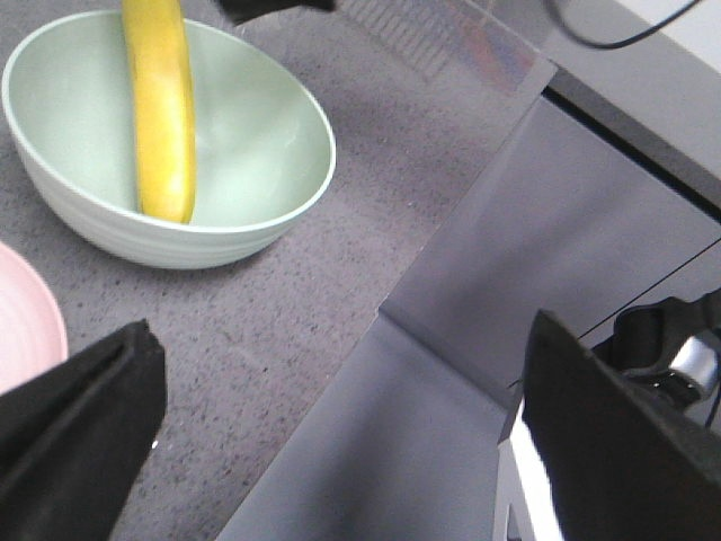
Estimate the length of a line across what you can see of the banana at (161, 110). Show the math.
True span ≈ 3.9 cm
Edge pixels: (134, 113), (193, 108)
Span in the image = √((193 − 134)² + (113 − 108)²) = 59 px
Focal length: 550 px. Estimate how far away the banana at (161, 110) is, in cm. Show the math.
Distance from the camera = focal length × true span ÷ span in the image = 550 × 3.9 ÷ 59 = 36.4 cm
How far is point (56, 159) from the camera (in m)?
0.354
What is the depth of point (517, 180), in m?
1.088
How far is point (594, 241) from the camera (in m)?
1.081
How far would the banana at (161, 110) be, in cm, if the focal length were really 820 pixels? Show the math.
Distance from the camera = focal length × true span ÷ span in the image = 820 × 3.9 ÷ 59 = 54.2 cm
